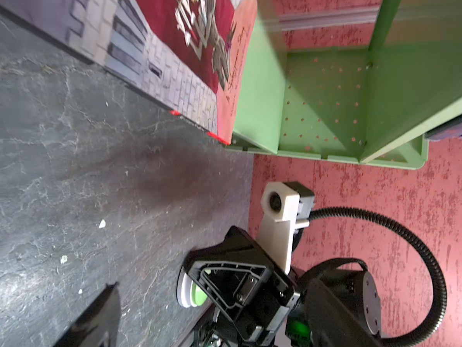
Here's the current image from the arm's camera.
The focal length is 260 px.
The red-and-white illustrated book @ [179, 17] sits 15.2 centimetres from the camera.
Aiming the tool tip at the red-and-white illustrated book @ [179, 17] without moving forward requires 2.0 centimetres left and 8.2 centimetres up.
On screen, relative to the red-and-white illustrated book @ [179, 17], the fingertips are lower.
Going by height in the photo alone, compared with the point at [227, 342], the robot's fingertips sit higher.
